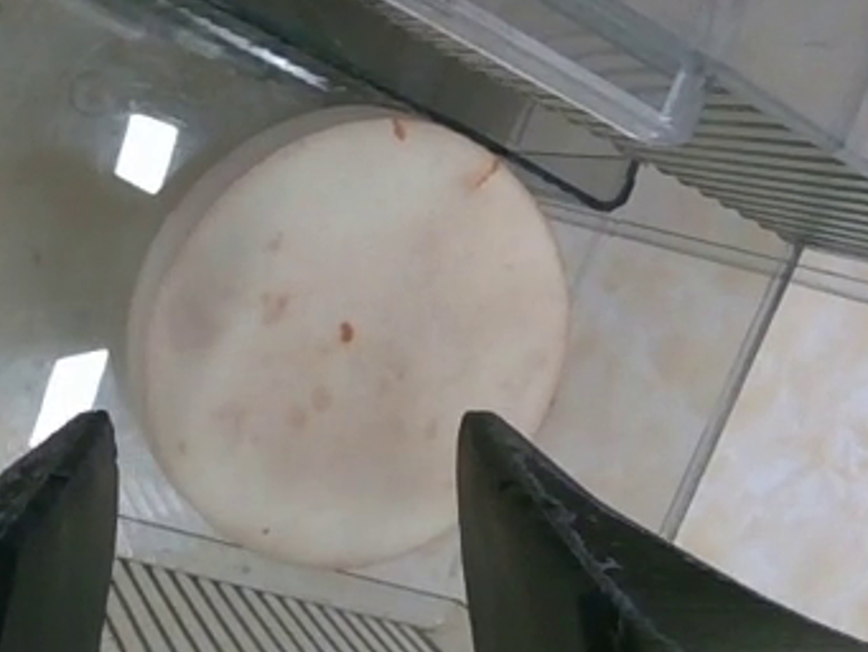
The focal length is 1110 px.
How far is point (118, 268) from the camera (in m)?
0.255
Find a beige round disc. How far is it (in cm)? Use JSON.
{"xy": [350, 314], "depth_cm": 20.1}
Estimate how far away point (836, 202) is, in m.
0.146
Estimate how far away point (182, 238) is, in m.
0.188
